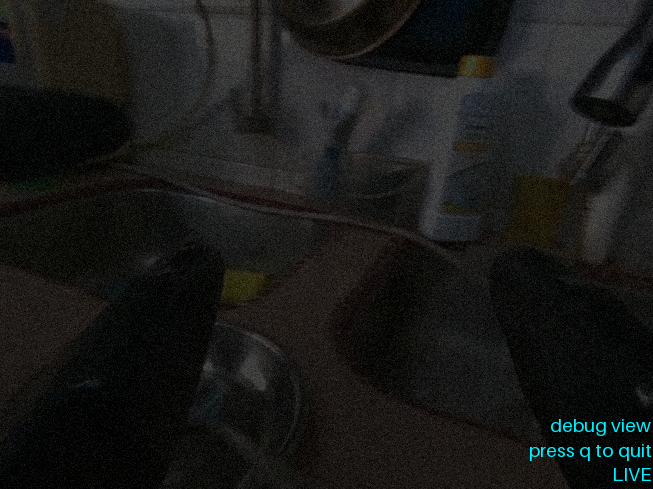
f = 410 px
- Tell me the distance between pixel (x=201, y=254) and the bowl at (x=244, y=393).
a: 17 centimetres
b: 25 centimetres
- a
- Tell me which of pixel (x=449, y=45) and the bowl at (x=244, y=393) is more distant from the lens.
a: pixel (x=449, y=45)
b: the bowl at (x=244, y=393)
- a
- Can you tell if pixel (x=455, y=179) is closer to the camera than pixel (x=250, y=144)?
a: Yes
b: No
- a
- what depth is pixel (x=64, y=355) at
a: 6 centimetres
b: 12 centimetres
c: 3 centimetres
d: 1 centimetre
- a
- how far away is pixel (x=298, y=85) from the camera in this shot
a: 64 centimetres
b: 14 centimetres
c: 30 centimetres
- a
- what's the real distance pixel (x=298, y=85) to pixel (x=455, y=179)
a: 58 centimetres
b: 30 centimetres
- b
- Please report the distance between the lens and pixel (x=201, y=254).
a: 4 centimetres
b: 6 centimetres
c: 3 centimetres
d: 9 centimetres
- d
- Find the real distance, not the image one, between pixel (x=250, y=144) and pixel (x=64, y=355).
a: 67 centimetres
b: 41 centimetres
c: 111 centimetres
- a
